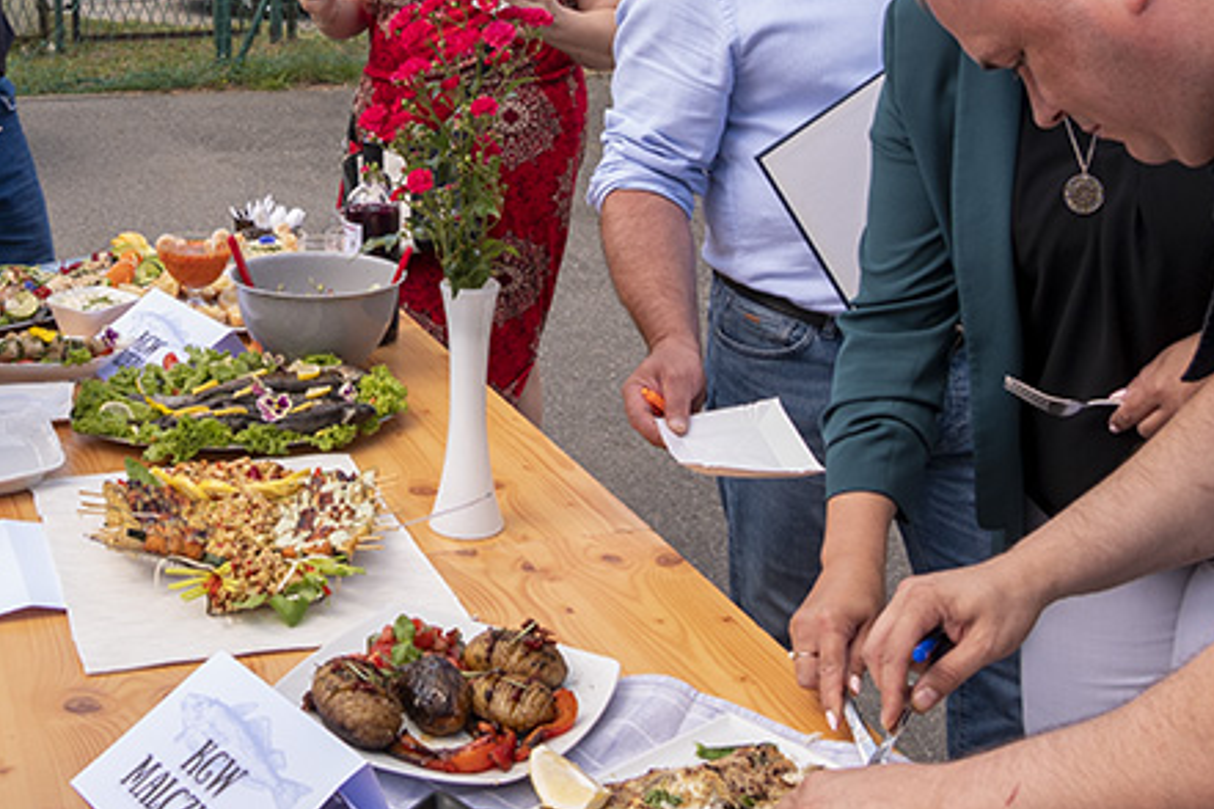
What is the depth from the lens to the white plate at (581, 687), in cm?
143.1
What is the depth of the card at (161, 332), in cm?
219.1
